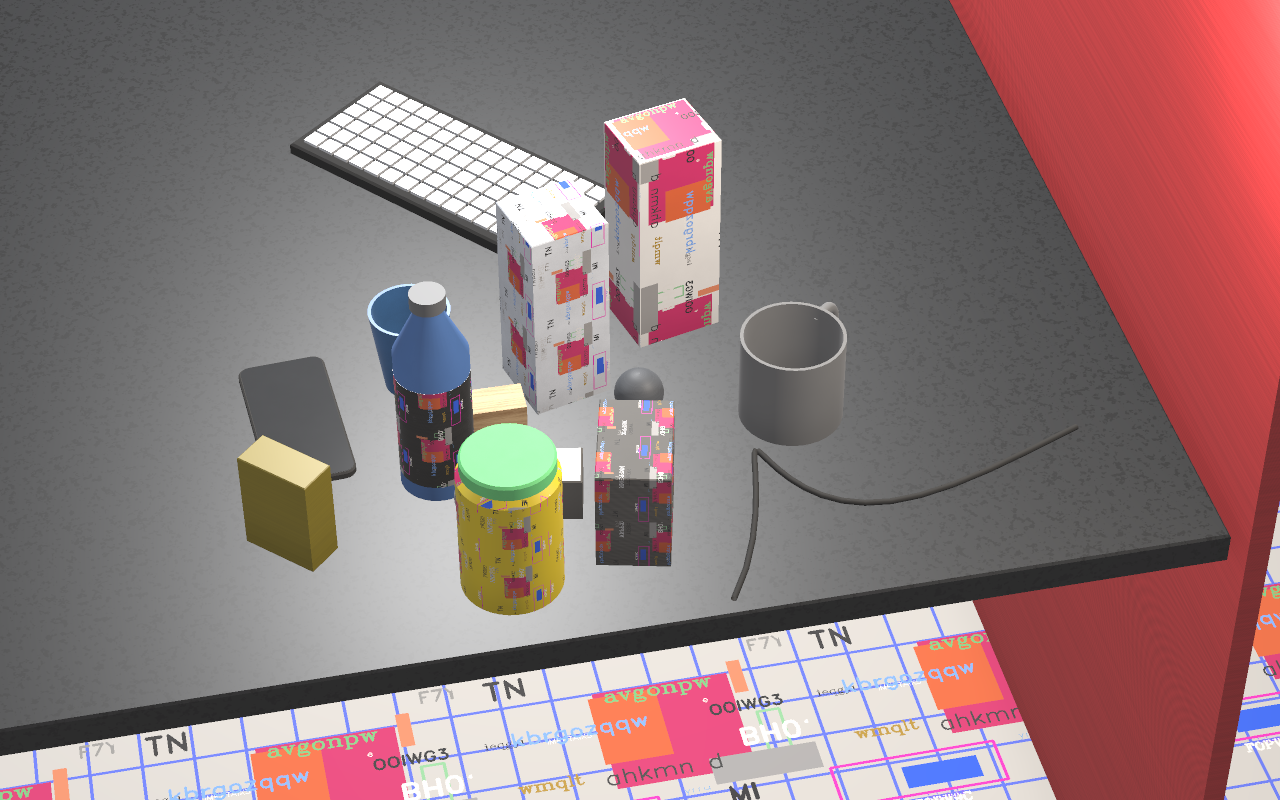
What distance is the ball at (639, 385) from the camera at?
It's about 8.5 ft away.
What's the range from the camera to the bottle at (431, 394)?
Approximately 8.0 ft.
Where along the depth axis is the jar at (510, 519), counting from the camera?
Somewhere near 7.7 ft.
